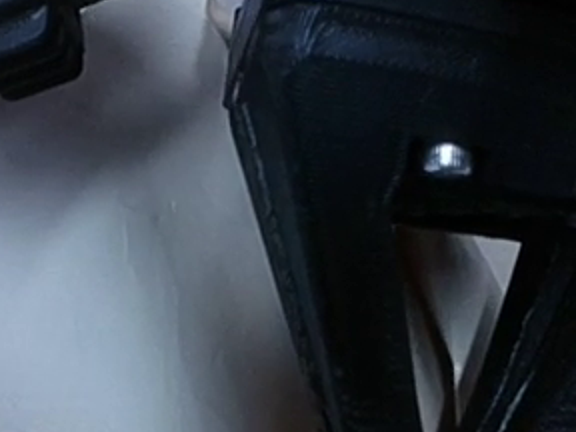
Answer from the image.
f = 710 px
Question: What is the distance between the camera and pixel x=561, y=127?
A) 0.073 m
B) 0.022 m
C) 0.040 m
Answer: A

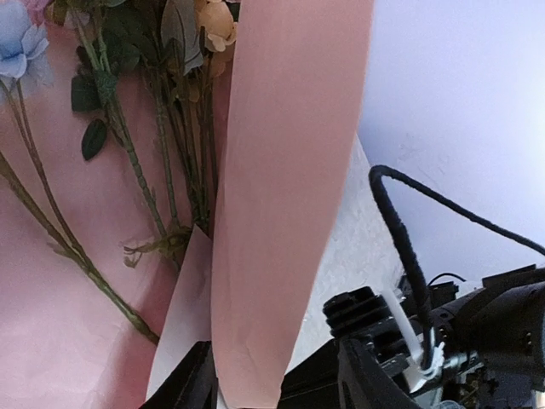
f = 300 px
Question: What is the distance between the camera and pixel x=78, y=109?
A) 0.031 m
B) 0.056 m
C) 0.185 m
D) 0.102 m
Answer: C

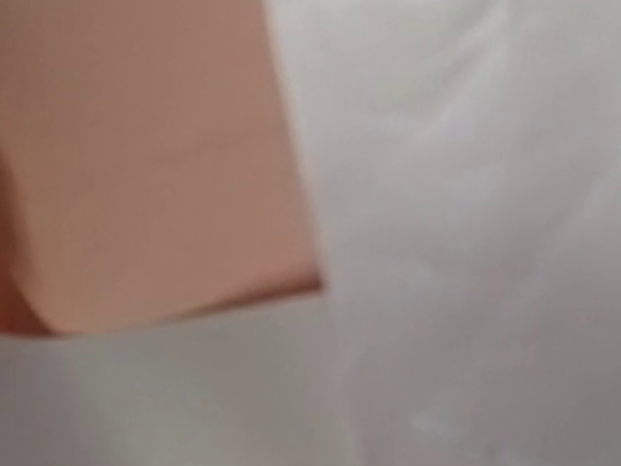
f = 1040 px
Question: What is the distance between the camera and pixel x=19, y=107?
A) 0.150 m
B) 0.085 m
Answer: A

